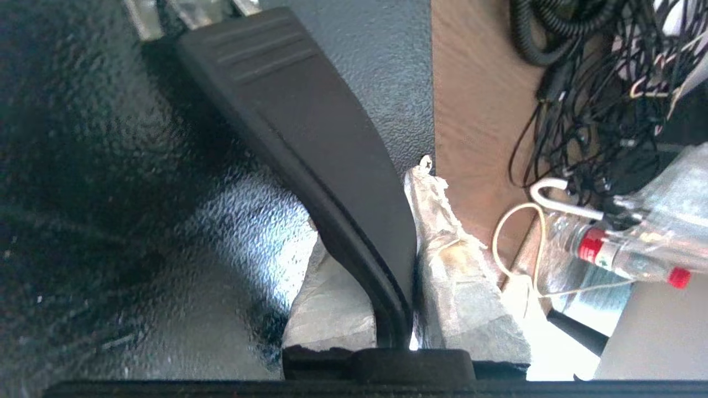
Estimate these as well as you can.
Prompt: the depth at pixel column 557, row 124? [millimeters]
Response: around 680 millimeters

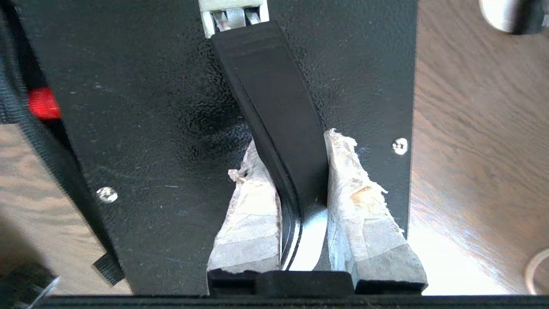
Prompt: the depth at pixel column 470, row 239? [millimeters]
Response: around 508 millimeters

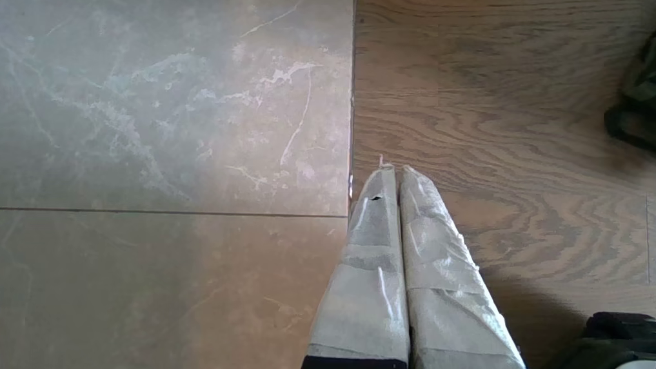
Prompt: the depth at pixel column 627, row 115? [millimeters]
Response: around 601 millimeters

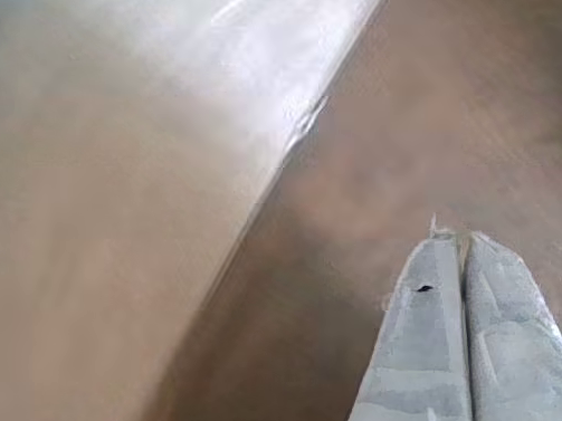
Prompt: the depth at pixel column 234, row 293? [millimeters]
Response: around 606 millimeters

